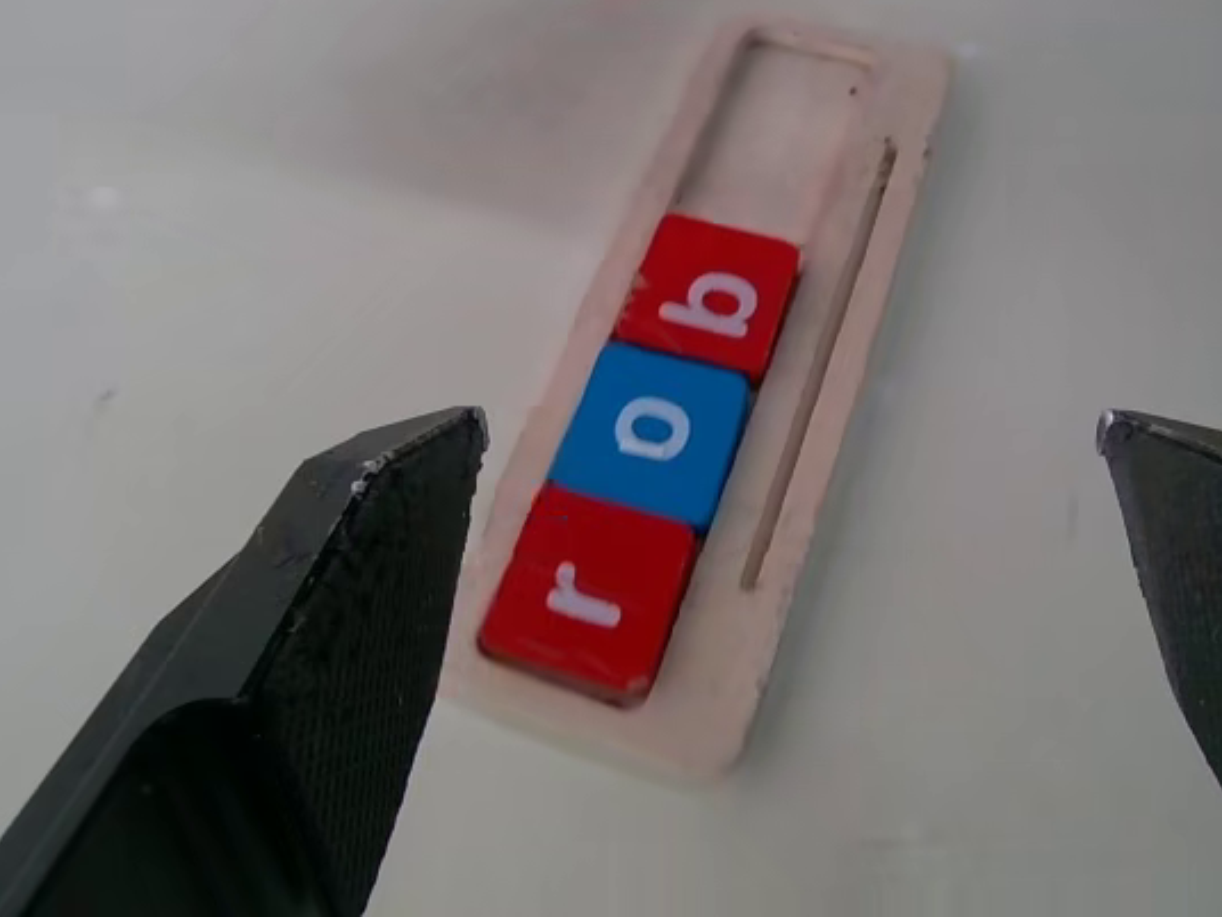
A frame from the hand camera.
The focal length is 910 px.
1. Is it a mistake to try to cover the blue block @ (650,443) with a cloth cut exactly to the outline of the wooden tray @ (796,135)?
No
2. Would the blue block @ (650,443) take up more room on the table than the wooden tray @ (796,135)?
No
